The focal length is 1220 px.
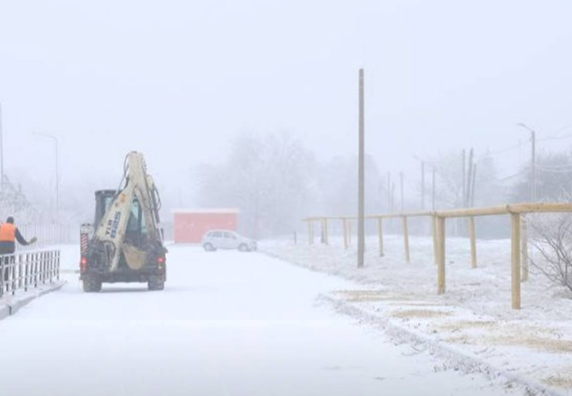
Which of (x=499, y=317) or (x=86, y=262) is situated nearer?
(x=499, y=317)

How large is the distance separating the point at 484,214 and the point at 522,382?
10.9 meters

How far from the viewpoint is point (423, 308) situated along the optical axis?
67.3 feet

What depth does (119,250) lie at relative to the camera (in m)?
30.3

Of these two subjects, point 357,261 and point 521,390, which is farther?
point 357,261

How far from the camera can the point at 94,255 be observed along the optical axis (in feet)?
99.0

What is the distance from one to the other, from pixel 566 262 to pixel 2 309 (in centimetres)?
1038

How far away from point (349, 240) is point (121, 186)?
121 feet

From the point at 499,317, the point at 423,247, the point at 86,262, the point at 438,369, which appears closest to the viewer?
the point at 438,369

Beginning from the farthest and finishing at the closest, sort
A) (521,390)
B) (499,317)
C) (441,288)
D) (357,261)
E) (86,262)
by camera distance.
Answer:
(357,261) > (86,262) > (441,288) > (499,317) > (521,390)

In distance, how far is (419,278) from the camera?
33.1m

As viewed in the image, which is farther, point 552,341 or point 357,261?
point 357,261

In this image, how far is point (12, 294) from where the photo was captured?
25.6 metres

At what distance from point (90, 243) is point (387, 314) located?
1265 centimetres

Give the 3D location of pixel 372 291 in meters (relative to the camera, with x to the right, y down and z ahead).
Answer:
(1.92, 2.06, 27.01)

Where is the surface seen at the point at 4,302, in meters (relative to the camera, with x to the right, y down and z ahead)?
(-5.32, 1.98, 22.85)

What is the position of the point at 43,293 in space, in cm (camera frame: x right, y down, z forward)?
(-581, 228, 2901)

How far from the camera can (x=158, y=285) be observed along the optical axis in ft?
101

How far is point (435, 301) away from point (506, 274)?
28.5ft

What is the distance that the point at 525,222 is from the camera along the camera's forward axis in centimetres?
2318

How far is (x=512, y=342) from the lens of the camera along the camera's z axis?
562 inches

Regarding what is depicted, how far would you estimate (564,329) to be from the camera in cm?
1589

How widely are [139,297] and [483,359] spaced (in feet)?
53.2
